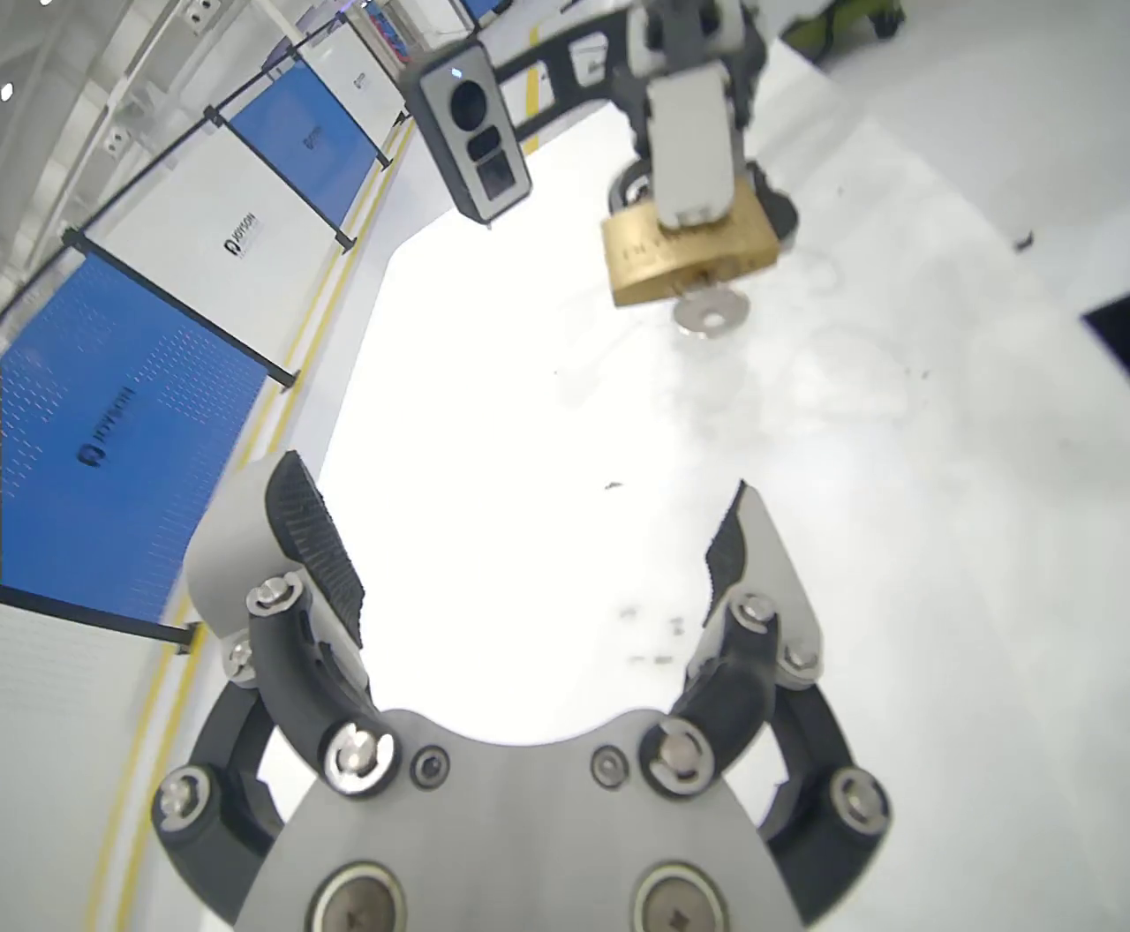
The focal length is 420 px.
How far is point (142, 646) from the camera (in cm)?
156.8
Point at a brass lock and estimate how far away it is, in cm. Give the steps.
Location: (656, 263)
Opposite edges: (605, 260), (769, 222)
Size in the image = sqrt((769 - 605)^2 + (260 - 222)^2) = 168 px
Real size: about 4.5 cm
Distance from the camera = focal length * real size / size in the image = 420 * 4.5 / 168 = 11.2 cm
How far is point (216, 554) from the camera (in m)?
0.08
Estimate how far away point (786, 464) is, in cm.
21.7
